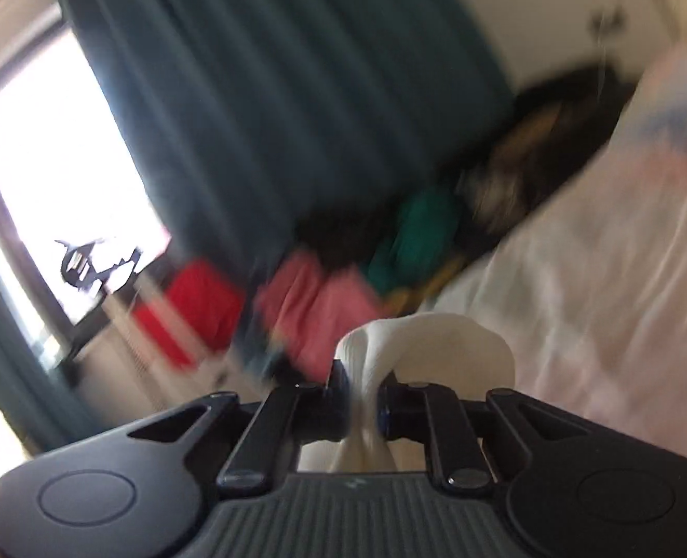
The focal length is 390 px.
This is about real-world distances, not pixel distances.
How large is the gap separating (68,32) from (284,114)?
3.730ft

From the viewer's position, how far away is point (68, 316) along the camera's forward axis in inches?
53.81

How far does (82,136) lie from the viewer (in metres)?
1.245

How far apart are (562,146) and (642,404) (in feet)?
2.864

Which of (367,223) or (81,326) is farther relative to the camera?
(81,326)

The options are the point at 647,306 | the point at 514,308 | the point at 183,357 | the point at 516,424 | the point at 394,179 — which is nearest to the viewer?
the point at 516,424

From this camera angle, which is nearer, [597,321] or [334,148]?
[597,321]

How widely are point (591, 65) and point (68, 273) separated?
1730mm

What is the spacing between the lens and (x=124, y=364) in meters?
1.360

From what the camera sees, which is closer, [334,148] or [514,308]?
[514,308]

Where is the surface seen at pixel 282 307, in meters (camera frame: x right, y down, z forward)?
(-0.184, 0.084, 1.157)

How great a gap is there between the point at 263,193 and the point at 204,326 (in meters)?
0.527

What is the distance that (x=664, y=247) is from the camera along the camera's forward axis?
11.86 inches

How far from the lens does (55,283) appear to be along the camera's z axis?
1340 mm

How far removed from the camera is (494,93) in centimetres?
157.0

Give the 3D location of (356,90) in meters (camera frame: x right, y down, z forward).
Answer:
(0.046, -0.736, 1.391)

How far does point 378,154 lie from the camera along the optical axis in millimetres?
1445

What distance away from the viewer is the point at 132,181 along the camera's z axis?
1324 millimetres

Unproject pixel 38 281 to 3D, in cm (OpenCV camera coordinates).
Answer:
(-134.2, 1.2, 131.0)

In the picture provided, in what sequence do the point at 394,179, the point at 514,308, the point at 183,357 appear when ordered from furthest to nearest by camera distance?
the point at 394,179, the point at 183,357, the point at 514,308

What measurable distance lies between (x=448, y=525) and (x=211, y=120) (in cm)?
144.6

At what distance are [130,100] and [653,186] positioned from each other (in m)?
1.531

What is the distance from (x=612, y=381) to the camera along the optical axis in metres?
0.235
